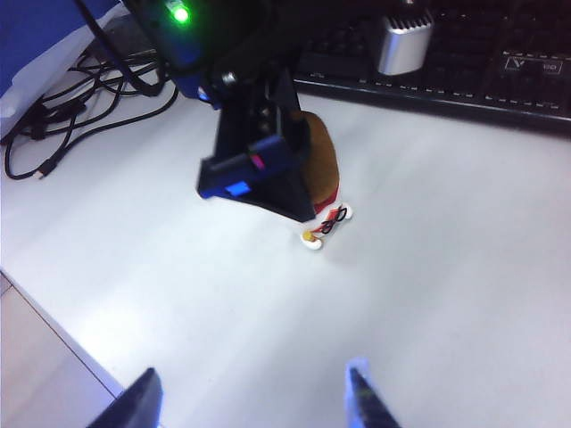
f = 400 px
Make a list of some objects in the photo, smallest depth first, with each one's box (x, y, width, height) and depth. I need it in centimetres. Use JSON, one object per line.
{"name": "black keyboard", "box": [295, 0, 276, 132], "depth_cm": 35.8}
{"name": "clear plastic bag", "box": [0, 4, 128, 133], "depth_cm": 49.8}

